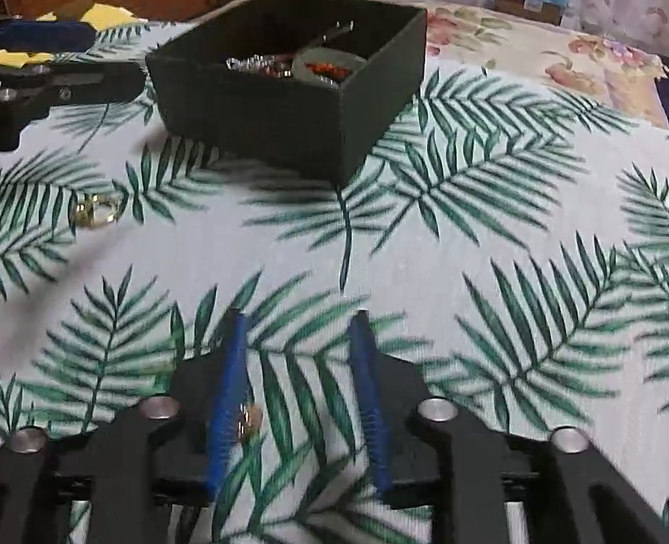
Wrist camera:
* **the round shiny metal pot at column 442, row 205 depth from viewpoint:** Round shiny metal pot not visible
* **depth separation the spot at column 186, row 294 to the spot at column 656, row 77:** 0.72 m
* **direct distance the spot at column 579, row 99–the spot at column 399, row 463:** 0.30 m
